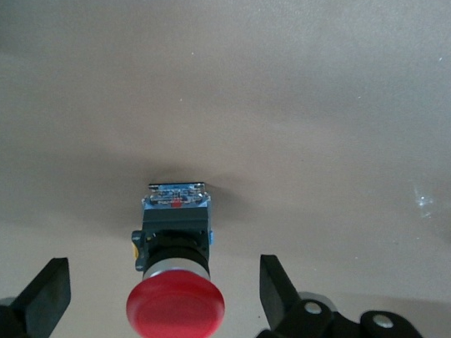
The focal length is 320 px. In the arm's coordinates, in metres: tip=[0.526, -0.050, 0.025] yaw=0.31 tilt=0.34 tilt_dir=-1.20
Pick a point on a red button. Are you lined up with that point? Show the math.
Red button: at (175, 303)
Spot straight below the gripper: (168, 218)
Offset right in the image ≈ 0.005 m
Offset up in the image ≈ 0.018 m, after correcting for the viewing angle (in raw pixels, the point is below the landing spot)
Image right, in the arm's axes = (cos(yaw), sin(yaw)) = (cos(0.31), sin(0.31)) = (0.952, 0.305)
Image up, in the arm's axes = (-sin(yaw), cos(yaw)) = (-0.305, 0.952)
Move = offset right * image right + offset up * image up = 0.005 * (0.952, 0.305) + 0.018 * (-0.305, 0.952) = (-0.001, 0.019) m
New position = tip + move = (0.526, -0.050) + (-0.001, 0.019) = (0.525, -0.031) m
Distance to move = sqrt((-0.001)^2 + 0.019^2) = 0.019 m
Lined up (within 0.02 m)? 0.019 < 0.02, so yes
